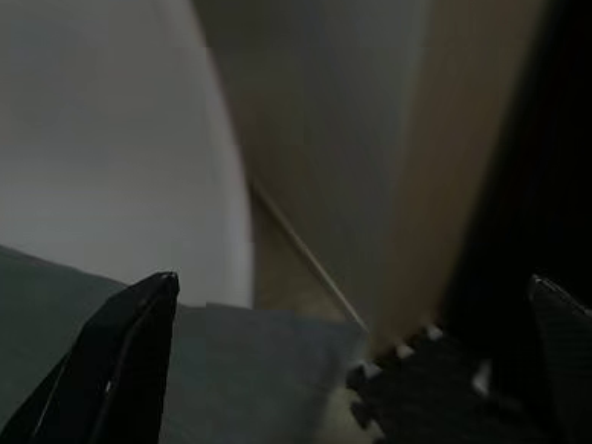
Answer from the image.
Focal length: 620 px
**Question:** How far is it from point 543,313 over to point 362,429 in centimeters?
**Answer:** roughly 75.1cm

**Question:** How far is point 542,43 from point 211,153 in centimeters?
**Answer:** roughly 28.5cm

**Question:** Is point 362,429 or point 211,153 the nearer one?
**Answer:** point 211,153

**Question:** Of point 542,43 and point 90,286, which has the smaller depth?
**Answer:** point 90,286

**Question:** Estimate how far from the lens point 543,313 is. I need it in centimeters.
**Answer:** roughly 10.8cm

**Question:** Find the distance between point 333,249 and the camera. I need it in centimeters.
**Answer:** roughly 80.9cm

